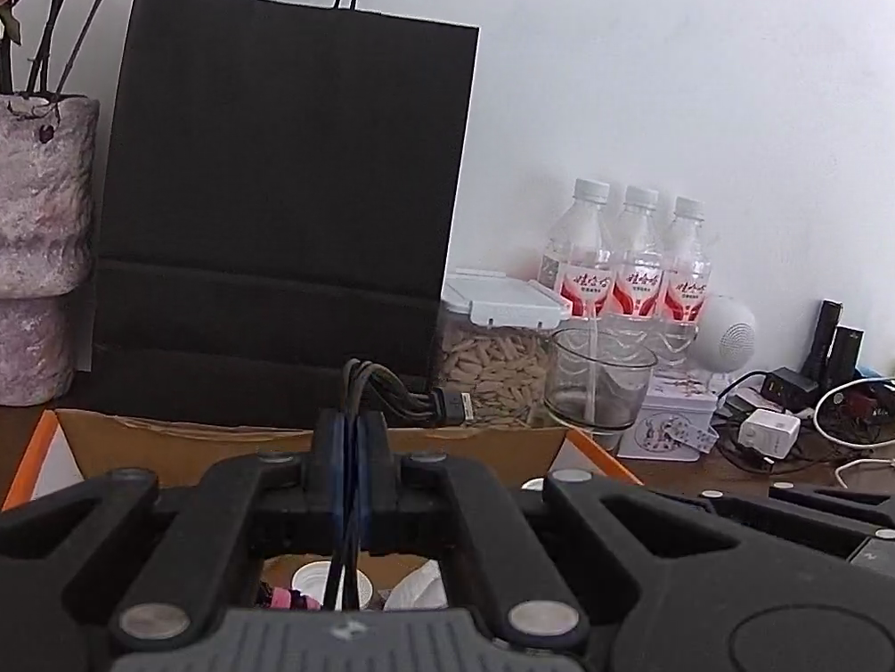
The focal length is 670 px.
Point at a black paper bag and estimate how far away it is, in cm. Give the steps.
Location: (284, 146)
Edge pixels: (109, 158), (453, 200)
Size in the image = sqrt((453 - 109)^2 + (200 - 158)^2) = 347 px
True size: about 25.0 cm
Distance = focal length * true size / size in the image = 670 * 25.0 / 347 = 48.3 cm
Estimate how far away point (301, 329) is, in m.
0.492
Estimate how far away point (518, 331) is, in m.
0.518
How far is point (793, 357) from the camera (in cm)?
71.5
